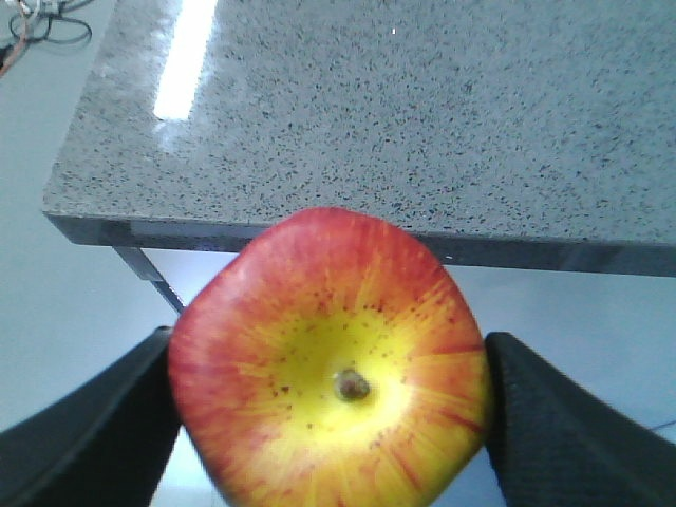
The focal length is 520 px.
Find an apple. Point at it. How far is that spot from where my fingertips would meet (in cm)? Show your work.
Where the fingertips would meet: at (336, 366), depth ≈ 12.0 cm
Apple: at (330, 377), depth ≈ 10.0 cm
Ahead = object depth - fingertip depth = 10.0 - 12.0 = -2.0 cm
Right of the fingertips ≈ -0.1 cm
Down from the fingertips ≈ -0.3 cm
Straight-line distance = √(ahead² + right² + down²) = √((-2.0)² + (-0.1)² + (-0.3)²) = 2.0 cm
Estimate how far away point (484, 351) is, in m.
0.107
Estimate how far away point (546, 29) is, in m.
0.379
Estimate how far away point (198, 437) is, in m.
0.095
